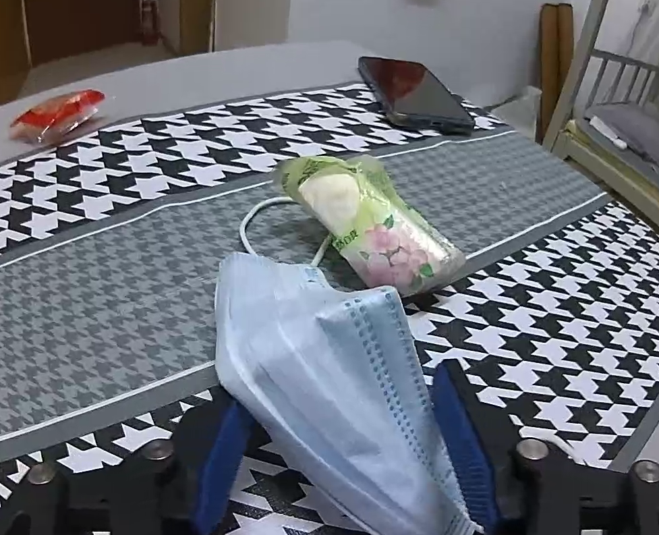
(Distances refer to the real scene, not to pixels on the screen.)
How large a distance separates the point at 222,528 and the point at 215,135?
25.1 cm

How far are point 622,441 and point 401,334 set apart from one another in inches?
5.15

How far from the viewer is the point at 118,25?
280.4cm

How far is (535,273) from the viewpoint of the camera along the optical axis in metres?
0.211

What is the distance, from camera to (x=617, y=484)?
62 mm

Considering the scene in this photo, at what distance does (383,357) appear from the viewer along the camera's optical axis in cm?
10.3

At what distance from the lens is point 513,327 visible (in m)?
0.182

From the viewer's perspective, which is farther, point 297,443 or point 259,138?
point 259,138

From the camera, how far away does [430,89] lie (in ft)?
1.191

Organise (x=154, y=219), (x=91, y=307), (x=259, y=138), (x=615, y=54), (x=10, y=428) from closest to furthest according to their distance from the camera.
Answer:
(x=10, y=428)
(x=91, y=307)
(x=154, y=219)
(x=259, y=138)
(x=615, y=54)

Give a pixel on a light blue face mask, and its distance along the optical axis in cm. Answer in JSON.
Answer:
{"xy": [334, 386], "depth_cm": 9.7}

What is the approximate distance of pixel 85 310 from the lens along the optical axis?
0.541 ft

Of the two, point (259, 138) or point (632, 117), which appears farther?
point (632, 117)

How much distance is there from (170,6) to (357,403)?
10.651 feet

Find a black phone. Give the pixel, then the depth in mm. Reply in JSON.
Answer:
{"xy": [419, 96], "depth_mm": 345}

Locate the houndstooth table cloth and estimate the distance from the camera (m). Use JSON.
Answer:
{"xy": [71, 278], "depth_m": 0.177}

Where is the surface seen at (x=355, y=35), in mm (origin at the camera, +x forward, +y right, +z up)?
(1279, 83, 803)

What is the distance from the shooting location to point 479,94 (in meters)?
1.787

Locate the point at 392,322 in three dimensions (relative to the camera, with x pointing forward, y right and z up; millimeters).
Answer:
(103, 16, -14)

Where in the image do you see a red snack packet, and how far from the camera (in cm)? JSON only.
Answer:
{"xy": [58, 116], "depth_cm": 25.4}

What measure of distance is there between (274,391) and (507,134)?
337 millimetres

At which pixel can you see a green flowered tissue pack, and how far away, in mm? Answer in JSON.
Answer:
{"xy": [375, 224], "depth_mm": 179}
